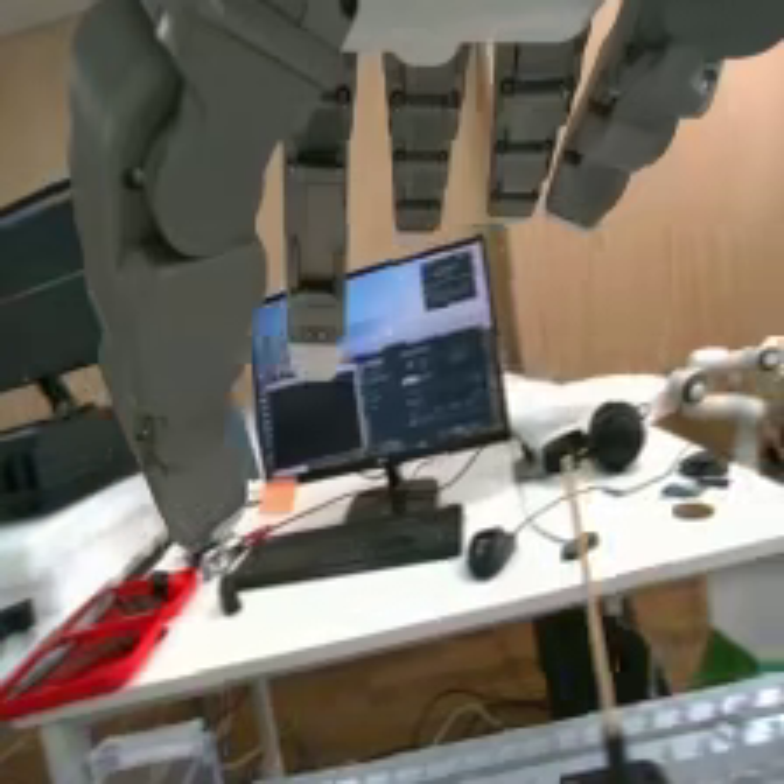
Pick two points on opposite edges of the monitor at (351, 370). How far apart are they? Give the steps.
Physical size ≈ 52.1 cm
Edges: (258, 392), (493, 338)
Size in the image = √((493 - 258)² + (392 - 338)²) = 241 px
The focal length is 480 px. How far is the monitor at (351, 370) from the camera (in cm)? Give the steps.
Distance from the camera = focal length · physical size / size in the image = 480 · 52.1 / 241 = 103.8 cm
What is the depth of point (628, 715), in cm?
36.1
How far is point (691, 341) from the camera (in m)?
2.442
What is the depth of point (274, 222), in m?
2.488
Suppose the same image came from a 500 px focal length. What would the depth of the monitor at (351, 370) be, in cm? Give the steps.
Distance from the camera = focal length · physical size / size in the image = 500 · 52.1 / 241 = 108.1 cm
